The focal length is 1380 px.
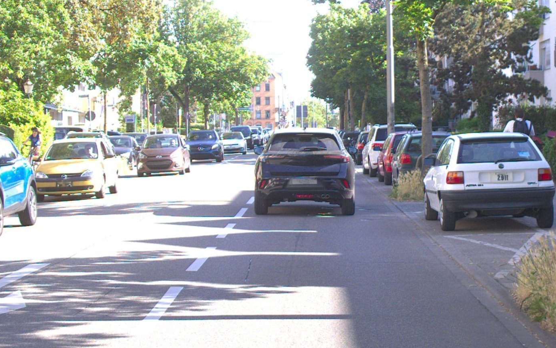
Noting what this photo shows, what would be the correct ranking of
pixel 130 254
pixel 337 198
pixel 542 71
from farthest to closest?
pixel 542 71 → pixel 337 198 → pixel 130 254

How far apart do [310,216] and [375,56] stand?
139ft

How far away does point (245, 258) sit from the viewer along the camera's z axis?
1605cm

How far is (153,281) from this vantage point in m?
13.4

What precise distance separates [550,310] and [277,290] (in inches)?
117

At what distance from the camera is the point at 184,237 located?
18.9 meters

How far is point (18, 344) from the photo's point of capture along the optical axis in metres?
9.50

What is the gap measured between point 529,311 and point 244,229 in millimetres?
9464

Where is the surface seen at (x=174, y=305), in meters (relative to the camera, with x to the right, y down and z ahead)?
(-0.88, 1.11, 11.84)

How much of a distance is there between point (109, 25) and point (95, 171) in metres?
19.6

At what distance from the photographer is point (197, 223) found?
71.1 ft

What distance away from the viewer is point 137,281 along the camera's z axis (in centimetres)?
1332

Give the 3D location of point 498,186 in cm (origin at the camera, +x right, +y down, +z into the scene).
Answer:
(310, 18, 1933)

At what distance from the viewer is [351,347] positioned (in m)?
9.65

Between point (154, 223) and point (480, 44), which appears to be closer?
point (154, 223)

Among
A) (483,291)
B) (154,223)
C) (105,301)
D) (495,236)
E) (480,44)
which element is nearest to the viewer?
(105,301)

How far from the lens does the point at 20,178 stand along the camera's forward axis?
68.9 feet

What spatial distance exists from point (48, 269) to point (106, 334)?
4.40m

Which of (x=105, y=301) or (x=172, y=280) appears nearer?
(x=105, y=301)

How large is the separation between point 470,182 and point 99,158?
14.7 m

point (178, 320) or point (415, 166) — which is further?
point (415, 166)

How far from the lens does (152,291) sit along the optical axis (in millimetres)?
12749

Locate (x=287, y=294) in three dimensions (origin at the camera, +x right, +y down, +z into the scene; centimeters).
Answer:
(9, 109, 1260)
